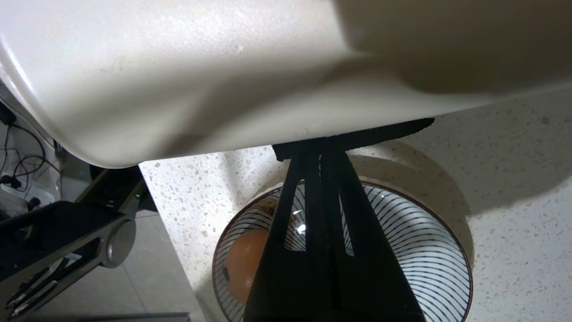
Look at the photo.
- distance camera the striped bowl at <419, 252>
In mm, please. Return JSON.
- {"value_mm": 216}
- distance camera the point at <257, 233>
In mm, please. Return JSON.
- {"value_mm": 229}
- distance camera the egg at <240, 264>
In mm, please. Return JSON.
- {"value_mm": 224}
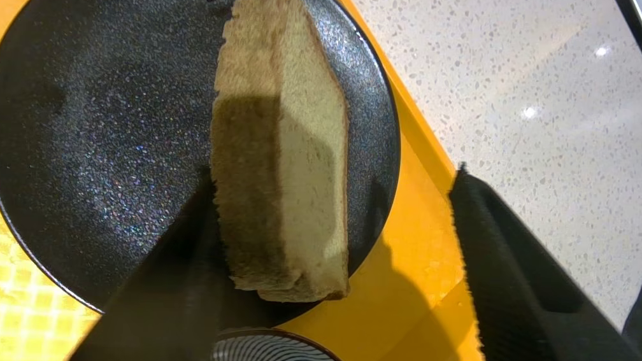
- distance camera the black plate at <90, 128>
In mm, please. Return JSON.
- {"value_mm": 188}
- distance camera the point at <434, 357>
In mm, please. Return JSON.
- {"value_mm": 238}
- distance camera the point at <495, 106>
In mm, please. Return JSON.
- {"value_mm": 288}
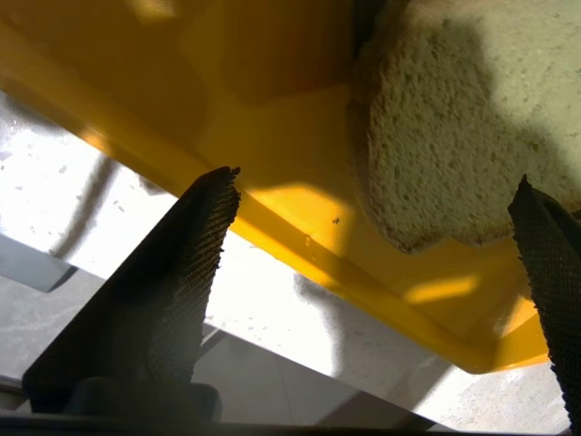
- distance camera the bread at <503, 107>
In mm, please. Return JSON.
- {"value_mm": 140}
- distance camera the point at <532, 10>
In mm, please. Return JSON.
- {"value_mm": 124}
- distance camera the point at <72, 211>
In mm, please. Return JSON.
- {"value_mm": 156}
